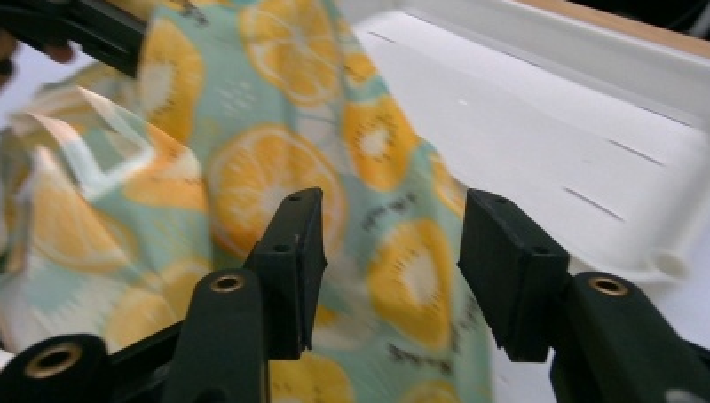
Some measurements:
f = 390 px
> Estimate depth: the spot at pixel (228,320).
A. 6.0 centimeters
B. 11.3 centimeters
A.
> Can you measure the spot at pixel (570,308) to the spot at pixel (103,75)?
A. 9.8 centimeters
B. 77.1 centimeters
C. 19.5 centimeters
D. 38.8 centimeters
C.
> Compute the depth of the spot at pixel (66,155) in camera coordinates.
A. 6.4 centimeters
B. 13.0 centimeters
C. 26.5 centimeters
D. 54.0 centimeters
B.
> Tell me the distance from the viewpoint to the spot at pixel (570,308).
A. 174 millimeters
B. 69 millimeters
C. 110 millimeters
B.
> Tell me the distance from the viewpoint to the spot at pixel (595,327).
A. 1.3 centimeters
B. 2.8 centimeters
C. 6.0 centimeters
C.
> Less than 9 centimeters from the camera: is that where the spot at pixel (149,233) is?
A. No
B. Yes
A.
